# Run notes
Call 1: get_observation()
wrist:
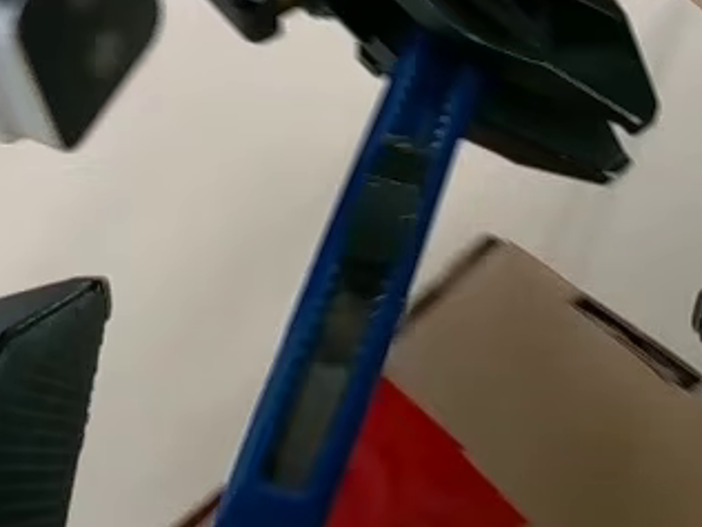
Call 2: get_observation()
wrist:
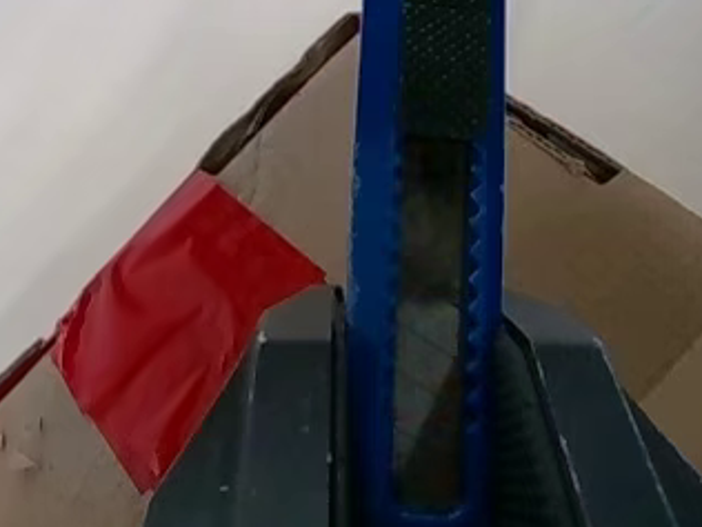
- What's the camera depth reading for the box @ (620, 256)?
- 14.0 cm
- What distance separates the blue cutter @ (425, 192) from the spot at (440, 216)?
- 0.3 cm
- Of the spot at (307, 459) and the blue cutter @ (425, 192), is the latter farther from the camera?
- yes
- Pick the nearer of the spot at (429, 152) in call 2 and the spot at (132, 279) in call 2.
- the spot at (429, 152) in call 2
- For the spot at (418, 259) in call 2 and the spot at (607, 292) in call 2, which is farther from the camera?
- the spot at (607, 292) in call 2
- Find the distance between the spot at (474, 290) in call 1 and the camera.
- 23.4 cm
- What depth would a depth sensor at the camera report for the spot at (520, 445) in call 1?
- 19.6 cm
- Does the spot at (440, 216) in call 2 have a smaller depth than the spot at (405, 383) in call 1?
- yes
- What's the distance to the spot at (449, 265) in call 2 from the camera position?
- 8.3 cm
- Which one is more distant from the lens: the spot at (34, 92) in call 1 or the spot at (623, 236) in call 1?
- the spot at (623, 236) in call 1
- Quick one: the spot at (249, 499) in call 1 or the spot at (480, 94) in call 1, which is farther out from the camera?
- the spot at (480, 94) in call 1
